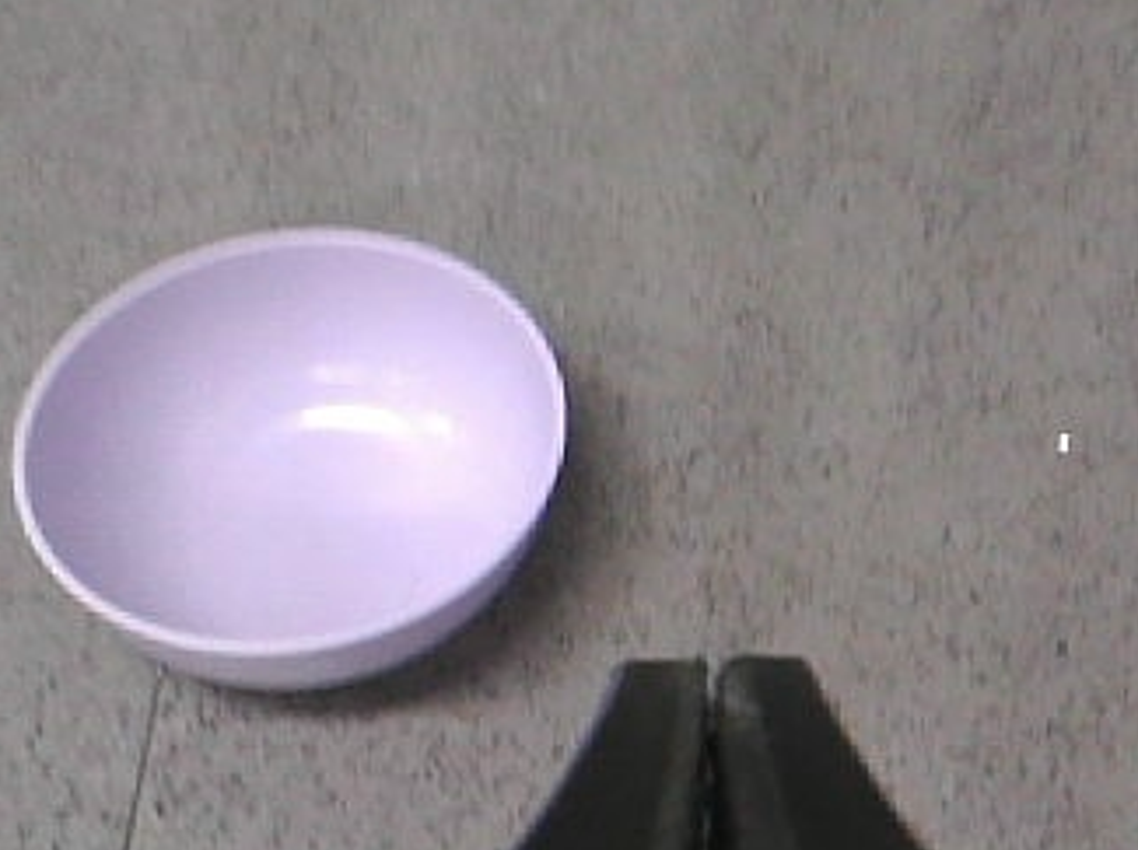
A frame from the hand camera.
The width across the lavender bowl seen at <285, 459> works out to 13.1cm.
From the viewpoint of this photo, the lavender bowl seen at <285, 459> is 48.1cm away.
